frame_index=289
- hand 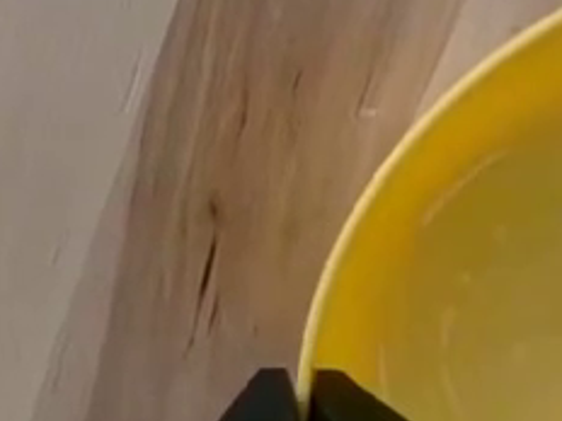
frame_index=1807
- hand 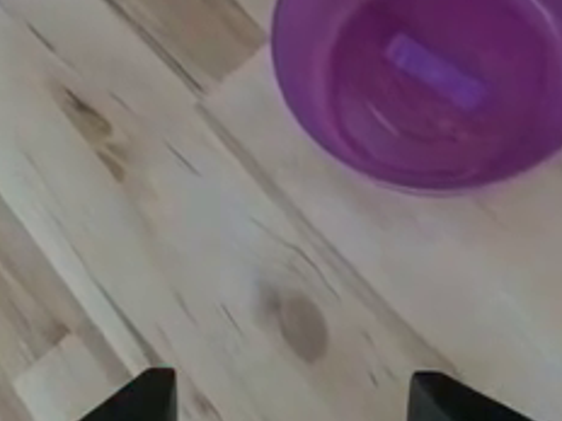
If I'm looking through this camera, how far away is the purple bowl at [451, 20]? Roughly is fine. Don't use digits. thirteen inches
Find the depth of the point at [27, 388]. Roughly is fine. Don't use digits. twelve inches
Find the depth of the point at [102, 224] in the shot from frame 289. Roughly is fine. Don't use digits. five inches
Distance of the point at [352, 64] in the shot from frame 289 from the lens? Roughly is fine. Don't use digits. five inches
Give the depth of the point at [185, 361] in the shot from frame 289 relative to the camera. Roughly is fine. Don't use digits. six inches
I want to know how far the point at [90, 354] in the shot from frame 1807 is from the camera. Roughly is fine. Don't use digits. twelve inches
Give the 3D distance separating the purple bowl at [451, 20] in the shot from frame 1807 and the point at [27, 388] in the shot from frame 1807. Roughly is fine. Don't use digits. nine inches
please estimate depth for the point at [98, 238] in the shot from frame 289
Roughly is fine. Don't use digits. five inches
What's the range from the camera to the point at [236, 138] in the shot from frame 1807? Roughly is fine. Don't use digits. thirteen inches
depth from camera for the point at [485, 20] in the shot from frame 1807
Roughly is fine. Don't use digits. thirteen inches
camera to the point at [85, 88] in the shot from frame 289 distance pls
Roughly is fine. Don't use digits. five inches
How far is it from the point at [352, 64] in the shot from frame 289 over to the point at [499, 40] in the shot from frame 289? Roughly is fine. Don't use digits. one inch
